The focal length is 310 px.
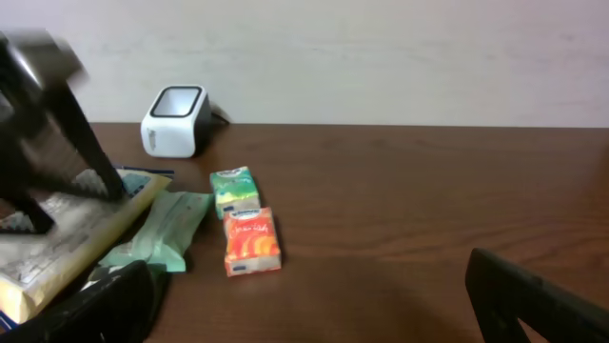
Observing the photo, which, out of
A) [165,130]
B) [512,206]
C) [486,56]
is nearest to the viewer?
[512,206]

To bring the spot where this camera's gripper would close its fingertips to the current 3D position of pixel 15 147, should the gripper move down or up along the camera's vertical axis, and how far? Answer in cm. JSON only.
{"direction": "up", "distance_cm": 4.7}

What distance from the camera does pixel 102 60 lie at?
22.78 inches

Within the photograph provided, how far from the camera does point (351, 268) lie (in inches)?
12.05

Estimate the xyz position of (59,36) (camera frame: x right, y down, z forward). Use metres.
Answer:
(-0.446, -0.245, 0.562)

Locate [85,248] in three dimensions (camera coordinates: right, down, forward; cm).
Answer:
(-20.5, 7.4, 29.0)

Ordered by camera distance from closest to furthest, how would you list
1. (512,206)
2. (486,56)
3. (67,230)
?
(67,230), (512,206), (486,56)

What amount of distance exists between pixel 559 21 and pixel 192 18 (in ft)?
1.990

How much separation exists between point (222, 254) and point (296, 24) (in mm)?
398

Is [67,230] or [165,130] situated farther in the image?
[165,130]

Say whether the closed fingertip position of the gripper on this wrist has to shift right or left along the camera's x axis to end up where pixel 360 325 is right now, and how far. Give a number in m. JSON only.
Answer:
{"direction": "right", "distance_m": 0.049}

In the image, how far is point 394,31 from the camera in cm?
51.9

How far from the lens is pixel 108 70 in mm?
588

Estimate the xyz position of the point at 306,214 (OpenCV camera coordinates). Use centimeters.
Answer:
(0.6, 5.4, 37.7)

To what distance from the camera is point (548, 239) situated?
0.333 meters

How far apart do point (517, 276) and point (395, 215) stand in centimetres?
30.6

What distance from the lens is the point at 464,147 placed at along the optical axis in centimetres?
51.8

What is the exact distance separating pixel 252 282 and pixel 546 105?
61.0 centimetres

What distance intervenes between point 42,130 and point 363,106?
1.657 feet

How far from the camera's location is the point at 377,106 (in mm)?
586

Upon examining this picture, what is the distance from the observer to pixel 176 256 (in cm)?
29.2

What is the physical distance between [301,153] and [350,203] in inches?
5.86

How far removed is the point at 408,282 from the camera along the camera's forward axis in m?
0.289

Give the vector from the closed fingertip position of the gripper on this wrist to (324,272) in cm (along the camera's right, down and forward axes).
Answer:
(2.2, 6.5, 20.6)

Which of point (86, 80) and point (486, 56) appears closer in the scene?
point (486, 56)

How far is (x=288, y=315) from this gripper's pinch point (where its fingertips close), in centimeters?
19.1
